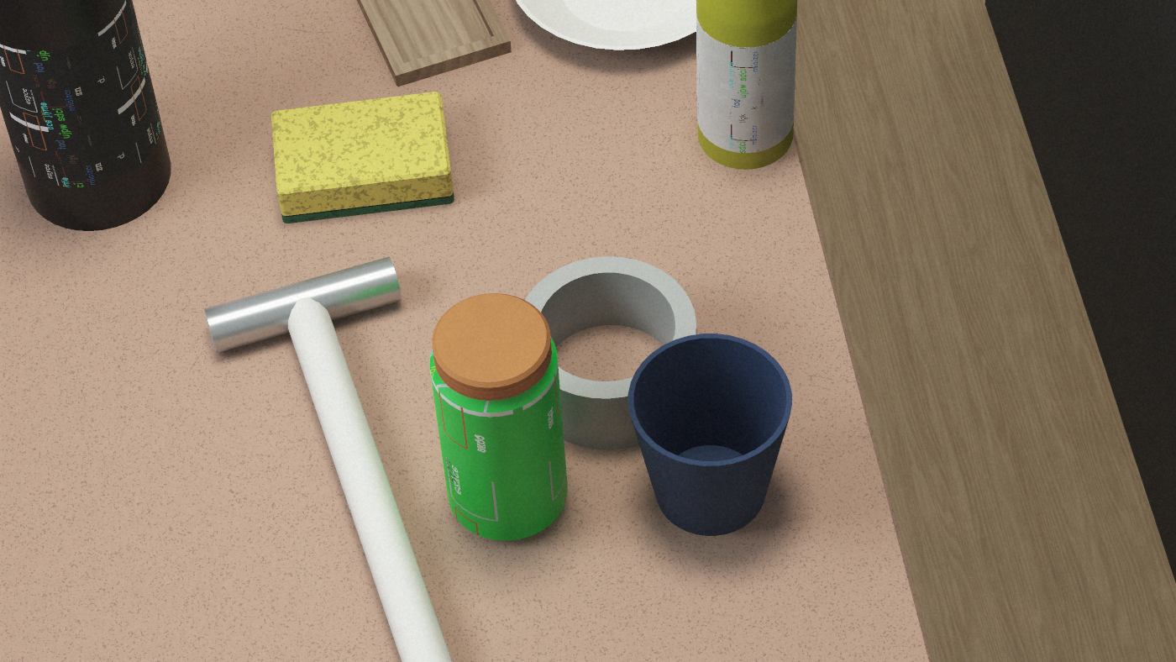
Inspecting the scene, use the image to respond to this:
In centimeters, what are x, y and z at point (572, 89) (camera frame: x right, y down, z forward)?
(-1.0, -14.8, 170.2)

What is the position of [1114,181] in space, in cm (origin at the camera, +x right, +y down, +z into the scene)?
(43.8, -12.5, 230.8)

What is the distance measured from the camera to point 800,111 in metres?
2.63

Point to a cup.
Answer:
[710,422]

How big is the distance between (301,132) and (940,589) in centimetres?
86.3

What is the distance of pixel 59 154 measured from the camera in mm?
1593

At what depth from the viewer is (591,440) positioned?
153.1 centimetres

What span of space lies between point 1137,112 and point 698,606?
2.904 feet

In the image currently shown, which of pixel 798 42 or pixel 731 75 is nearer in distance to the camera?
pixel 731 75

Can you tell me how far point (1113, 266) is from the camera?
2351 mm

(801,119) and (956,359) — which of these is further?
(801,119)

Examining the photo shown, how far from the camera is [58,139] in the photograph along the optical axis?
158.3cm

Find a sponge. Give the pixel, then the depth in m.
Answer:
(361, 157), 1.635 m

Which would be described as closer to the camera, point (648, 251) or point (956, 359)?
point (648, 251)

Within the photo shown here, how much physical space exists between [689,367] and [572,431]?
8.4cm

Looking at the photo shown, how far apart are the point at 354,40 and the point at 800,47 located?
3.317 feet

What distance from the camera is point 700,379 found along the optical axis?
4.907 feet

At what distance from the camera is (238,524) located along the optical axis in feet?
4.97

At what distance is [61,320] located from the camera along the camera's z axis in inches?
63.28
